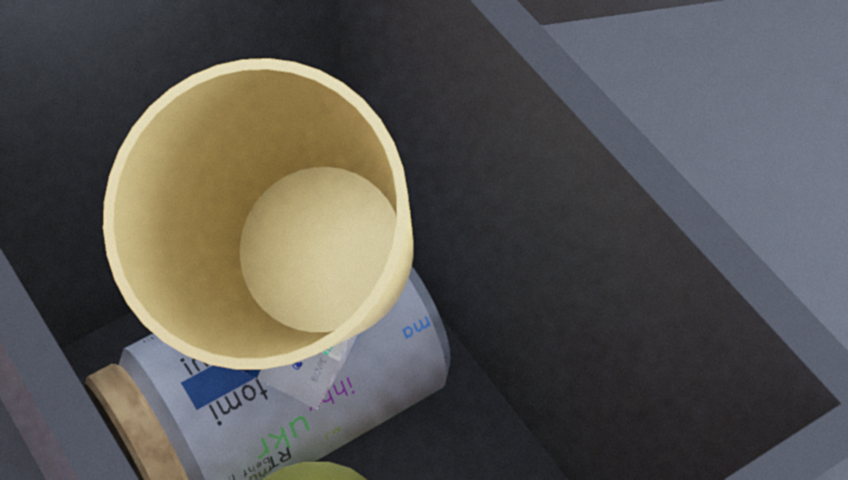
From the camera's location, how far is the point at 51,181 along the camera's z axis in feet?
1.919

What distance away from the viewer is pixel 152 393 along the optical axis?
1.861 feet

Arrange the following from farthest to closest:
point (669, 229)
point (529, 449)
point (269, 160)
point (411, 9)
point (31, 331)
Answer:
1. point (529, 449)
2. point (411, 9)
3. point (269, 160)
4. point (669, 229)
5. point (31, 331)

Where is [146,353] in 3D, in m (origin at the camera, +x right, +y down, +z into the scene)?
(-0.109, 0.044, 0.580)

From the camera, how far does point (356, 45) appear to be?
61.2 centimetres

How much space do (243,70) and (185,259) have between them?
7.3 centimetres

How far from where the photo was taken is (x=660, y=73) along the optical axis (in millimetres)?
770

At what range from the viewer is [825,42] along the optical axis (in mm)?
783

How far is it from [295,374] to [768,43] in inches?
14.86

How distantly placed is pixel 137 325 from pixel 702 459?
11.24 inches

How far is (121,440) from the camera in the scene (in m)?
0.568

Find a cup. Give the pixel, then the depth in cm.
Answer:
[258,215], 51.5 cm

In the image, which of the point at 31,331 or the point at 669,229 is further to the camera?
the point at 669,229

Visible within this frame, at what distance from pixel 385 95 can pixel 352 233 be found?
0.382ft

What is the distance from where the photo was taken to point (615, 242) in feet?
1.599

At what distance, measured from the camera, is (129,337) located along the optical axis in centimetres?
67.4

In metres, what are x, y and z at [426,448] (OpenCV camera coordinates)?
(0.001, 0.090, 0.643)

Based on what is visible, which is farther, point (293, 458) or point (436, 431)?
point (436, 431)
